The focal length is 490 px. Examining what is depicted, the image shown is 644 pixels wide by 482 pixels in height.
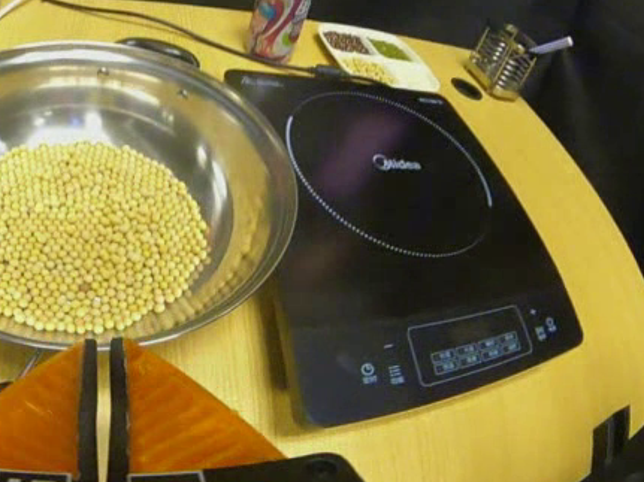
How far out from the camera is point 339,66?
0.537 metres

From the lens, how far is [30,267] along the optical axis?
240 millimetres

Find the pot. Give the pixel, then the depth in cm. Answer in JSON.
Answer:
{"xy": [79, 197], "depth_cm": 28.2}

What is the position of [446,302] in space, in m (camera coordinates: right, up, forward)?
(0.080, -0.045, 0.294)

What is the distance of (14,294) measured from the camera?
22.5 cm

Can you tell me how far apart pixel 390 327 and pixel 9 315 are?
209mm

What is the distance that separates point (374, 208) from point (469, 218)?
0.083m

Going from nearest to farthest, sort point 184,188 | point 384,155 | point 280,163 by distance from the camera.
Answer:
point 280,163
point 184,188
point 384,155

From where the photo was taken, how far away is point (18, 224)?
0.251 m

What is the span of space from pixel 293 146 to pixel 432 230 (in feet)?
0.396

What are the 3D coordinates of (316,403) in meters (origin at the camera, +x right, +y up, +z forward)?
(0.004, -0.089, 0.224)

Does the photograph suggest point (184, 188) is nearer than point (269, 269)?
No

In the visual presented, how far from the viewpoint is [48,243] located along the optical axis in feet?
0.836

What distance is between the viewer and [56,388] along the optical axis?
0.108 meters

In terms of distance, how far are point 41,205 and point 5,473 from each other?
250 millimetres

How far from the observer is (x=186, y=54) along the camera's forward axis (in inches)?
17.73

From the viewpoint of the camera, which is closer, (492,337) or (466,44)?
(492,337)

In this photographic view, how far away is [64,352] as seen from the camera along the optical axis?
0.416ft
